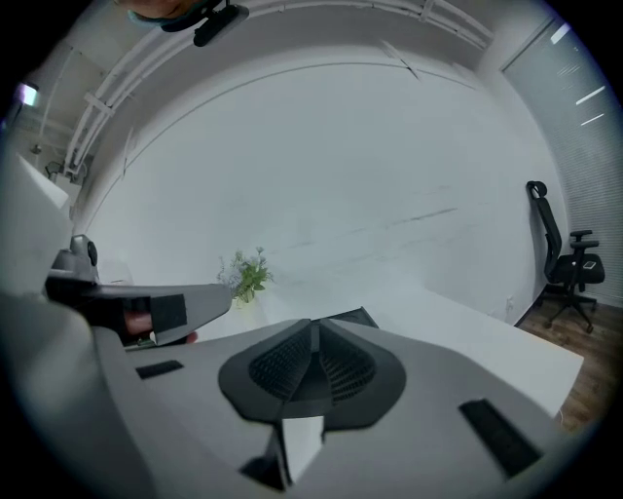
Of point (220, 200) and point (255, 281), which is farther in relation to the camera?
point (220, 200)

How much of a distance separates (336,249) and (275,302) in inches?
11.97

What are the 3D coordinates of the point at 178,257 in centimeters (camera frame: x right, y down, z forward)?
(-64.6, 4.8, 55.7)

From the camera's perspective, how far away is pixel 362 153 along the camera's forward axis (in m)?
0.52

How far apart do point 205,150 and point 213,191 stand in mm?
251

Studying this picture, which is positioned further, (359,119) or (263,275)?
(359,119)

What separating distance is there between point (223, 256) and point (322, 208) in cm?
43.9

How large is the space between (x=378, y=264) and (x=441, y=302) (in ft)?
0.84

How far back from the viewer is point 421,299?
43.9cm

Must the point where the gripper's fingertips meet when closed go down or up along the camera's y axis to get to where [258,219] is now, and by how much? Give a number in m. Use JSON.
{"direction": "up", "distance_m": 0.159}

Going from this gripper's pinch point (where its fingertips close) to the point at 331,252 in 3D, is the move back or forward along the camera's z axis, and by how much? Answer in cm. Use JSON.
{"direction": "forward", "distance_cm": 41.7}

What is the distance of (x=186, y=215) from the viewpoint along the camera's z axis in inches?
21.76

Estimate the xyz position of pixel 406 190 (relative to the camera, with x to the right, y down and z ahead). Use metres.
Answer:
(0.366, -0.227, 0.508)

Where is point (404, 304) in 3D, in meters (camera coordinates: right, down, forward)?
(0.318, 0.200, 0.454)

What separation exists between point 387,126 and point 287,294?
84.2cm

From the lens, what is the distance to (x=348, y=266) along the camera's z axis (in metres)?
0.52

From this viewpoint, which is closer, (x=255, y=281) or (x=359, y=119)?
(x=255, y=281)

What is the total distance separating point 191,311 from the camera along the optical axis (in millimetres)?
69

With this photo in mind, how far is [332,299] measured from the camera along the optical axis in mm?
524

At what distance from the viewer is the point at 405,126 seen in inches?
19.94

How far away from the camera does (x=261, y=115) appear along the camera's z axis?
0.54m

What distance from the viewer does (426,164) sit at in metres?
0.50

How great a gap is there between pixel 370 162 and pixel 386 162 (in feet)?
0.24

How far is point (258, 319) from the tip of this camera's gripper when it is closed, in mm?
355

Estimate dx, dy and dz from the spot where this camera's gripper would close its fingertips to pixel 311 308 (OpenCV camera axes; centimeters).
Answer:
(-0.1, 17.4, 42.1)
